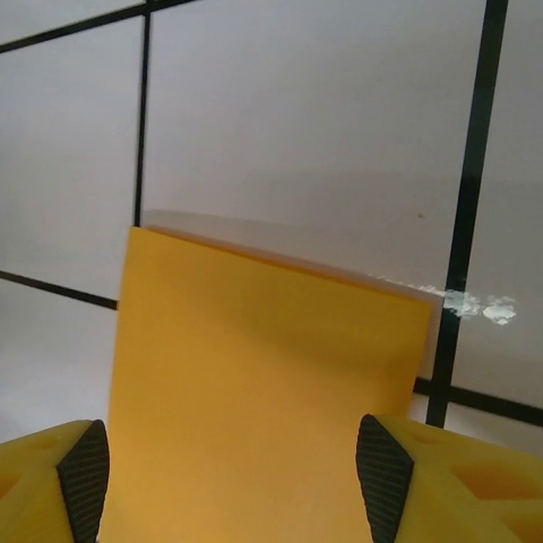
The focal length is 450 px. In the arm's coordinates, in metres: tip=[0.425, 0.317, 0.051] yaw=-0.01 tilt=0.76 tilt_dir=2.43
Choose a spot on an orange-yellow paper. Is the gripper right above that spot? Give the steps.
Orange-yellow paper: pixel (253, 362)
Where the gripper would land: (302, 403)
Error right in the image: about -0.014 m
Error up in the image: about 0.010 m
Image right, in the arm's axes = (cos(yaw), sin(yaw)) = (cos(-0.01), sin(-0.01)) = (1.000, -0.010)
Image up, in the arm's axes = (-sin(yaw), cos(yaw)) = (0.010, 1.000)
Move = error right * image right + error up * image up = -0.014 * (1.000, -0.010) + 0.010 * (0.010, 1.000) = (-0.014, 0.010) m
New position = tip + move = (0.425, 0.317) + (-0.014, 0.010) = (0.411, 0.327) m
Distance to move = sqrt((-0.014)^2 + 0.010^2) = 0.017 m
Lined up (within 0.02 m)? 0.017 < 0.02, so yes
